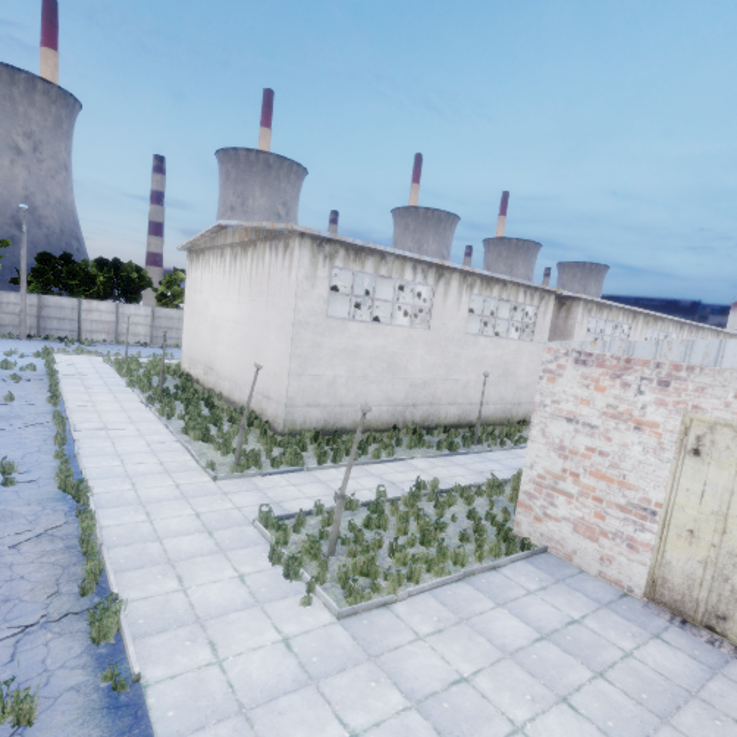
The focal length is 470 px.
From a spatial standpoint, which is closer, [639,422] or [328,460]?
[639,422]

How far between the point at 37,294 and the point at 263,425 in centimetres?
3335

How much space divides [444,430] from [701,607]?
14.6 m

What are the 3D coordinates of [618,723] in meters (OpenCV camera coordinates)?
(3.49, 4.93, 6.15)

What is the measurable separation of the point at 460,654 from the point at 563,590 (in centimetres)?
340

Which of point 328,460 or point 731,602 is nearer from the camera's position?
point 731,602

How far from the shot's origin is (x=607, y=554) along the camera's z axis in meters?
10.0

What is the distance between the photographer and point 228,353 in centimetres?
2432

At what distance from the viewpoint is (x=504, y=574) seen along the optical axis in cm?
986

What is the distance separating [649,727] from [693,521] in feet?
13.2

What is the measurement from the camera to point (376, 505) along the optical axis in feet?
40.5

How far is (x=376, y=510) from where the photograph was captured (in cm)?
1235

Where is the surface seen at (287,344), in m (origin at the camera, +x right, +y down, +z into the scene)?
(-3.16, -0.91, 18.67)

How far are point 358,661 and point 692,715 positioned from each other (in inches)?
193

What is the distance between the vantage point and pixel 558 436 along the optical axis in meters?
11.1

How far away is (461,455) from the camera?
753 inches

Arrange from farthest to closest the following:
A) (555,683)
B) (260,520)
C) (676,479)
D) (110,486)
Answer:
(110,486), (260,520), (676,479), (555,683)

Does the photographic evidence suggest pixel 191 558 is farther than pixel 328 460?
No

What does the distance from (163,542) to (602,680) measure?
851 cm

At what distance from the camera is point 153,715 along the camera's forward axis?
5.68m

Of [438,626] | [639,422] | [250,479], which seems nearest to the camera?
[438,626]

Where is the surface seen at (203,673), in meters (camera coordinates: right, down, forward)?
(-2.28, 4.23, 6.42)

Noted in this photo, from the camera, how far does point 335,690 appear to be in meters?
6.30
